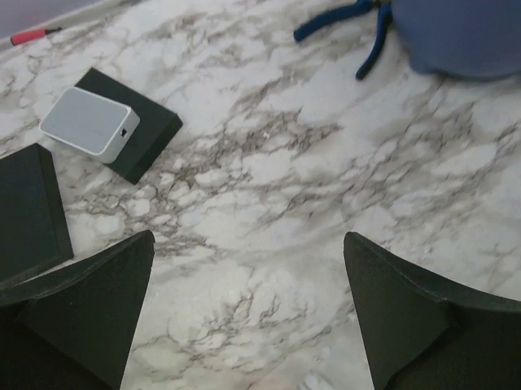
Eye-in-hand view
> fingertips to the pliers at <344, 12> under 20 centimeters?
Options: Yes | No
No
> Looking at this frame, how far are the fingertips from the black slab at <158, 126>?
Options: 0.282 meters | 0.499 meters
0.282 meters
